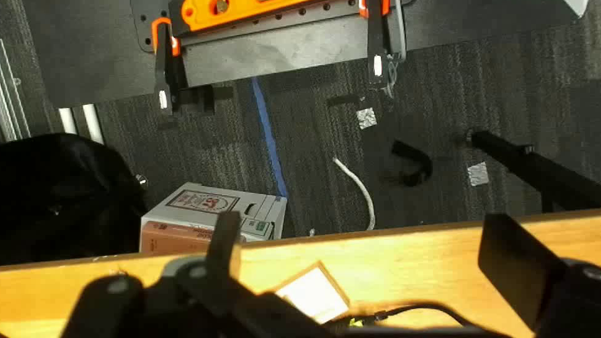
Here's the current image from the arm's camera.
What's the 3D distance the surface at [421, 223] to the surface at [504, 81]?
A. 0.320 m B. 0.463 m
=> B
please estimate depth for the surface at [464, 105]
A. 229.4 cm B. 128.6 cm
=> B
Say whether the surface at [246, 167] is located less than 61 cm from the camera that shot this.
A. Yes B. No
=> B
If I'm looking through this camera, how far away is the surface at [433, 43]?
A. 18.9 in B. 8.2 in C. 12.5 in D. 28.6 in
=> A
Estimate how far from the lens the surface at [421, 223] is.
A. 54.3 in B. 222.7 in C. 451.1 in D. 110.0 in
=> A
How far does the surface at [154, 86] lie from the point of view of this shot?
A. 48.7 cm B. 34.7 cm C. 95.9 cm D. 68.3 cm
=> A
